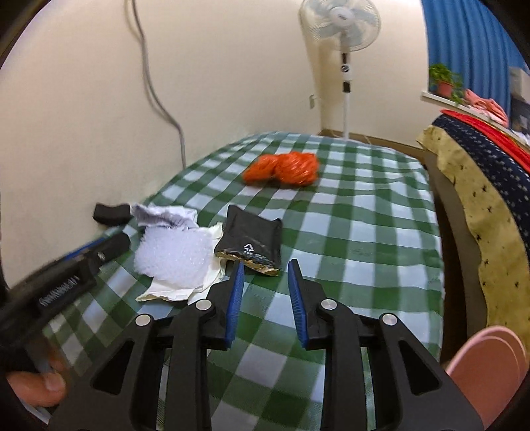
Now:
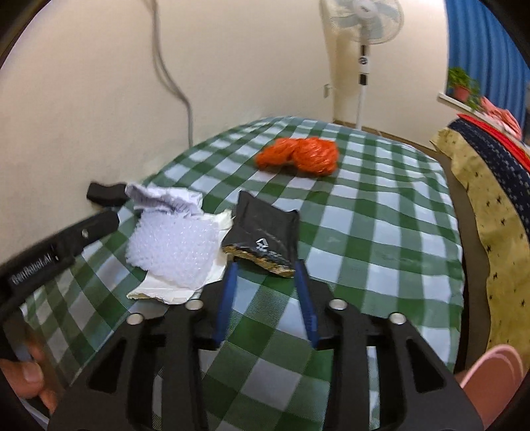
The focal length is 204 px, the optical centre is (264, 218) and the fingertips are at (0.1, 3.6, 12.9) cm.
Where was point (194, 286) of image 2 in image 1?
[193, 286]
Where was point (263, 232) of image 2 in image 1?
[249, 239]
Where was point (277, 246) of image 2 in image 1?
[261, 249]
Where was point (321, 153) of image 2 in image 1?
[300, 165]
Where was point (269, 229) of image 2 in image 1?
[255, 236]
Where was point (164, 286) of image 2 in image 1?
[167, 289]
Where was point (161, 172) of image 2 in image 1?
[159, 193]
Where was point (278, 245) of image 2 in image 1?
[263, 249]
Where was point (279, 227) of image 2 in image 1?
[264, 234]
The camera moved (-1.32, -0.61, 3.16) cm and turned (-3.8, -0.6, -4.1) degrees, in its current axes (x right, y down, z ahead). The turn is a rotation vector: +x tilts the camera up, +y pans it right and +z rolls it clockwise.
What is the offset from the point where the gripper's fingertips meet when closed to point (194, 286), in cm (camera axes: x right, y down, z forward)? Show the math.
In image 1: (193, 286)
Lens distortion: small
Without the rotation = (193, 286) rotated by (3.8, 0.6, 4.1) degrees = (193, 266)
Shift in y = 266 - 286 = -20 px
Pixels from centre = 266 - 218 = 48 px
Depth = (focal length * move down - pixels from centre * move ahead) / shift = (204 * (-0.61) - 48 * 3.16) / (-20) = (-124.44 - 151.68) / (-20) = -276.12 / (-20) = 13.8 cm
Right of the camera ≈ -5.2 cm
Down from the camera ≈ 5.1 cm
Offset = (right, down, depth) - fingertips = (-5.2, 5.1, 13.8) - (0.1, 3.6, 12.9) = (-5.3, 1.5, 0.9) cm
Is that point where the fingertips would close? no
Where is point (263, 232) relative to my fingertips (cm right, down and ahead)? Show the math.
In image 1: (249, 239)
Lens distortion: small
Without the rotation = (249, 239) rotated by (3.8, 0.6, 4.1) degrees = (250, 224)
Shift in x = 250 - 263 = -13 px
Pixels from centre = 250 - 264 = -14 px
Depth = (focal length * move right - pixels from centre * move ahead) / shift = (204 * (-1.32) - (-14) * 3.16) / (-13) = (-269.28 - (-44.24)) / (-13) = -225.04 / (-13) = 17.3 cm
Right of the camera = (x - centre x) * depth / focal length = (263 - 264) * 17.3 / 204 = -0.1 cm
Down from the camera = (y - centre y) * depth / focal length = (232 - 218) * 17.3 / 204 = 1.2 cm
Offset = (right, down, depth) - fingertips = (-0.1, 1.2, 17.3) - (0.1, 3.6, 12.9) = (-0.2, -2.4, 4.4) cm
Is that point where the fingertips would close? no
